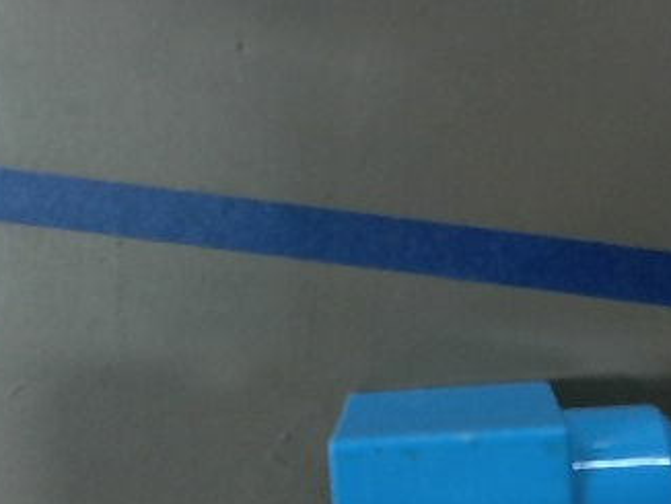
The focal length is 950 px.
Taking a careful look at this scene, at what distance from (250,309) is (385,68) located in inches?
2.01

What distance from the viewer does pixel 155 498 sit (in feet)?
0.609

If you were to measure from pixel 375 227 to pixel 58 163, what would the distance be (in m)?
0.060

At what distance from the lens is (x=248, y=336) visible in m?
0.180

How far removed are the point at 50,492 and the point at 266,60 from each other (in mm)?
92

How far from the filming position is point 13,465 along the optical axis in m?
0.188

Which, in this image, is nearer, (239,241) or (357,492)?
(357,492)

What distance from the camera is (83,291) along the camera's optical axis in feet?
0.601

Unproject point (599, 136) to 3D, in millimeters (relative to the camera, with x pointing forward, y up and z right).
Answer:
(169, 21, 47)

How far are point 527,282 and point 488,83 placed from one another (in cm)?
3.7

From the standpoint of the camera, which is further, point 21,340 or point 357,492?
point 21,340

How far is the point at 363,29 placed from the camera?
17.2cm

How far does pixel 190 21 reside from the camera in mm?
176

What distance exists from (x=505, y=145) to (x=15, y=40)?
0.301ft

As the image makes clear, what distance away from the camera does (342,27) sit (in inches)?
6.79

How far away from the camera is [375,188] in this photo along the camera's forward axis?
175 mm

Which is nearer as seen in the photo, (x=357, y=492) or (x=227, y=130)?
(x=357, y=492)

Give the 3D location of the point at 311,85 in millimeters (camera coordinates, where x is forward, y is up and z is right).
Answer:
(174, 30, -4)

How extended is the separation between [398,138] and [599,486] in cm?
7.0

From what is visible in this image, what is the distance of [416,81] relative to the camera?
0.563ft

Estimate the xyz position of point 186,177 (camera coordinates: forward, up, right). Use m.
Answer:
(0.179, 0.014, -0.027)
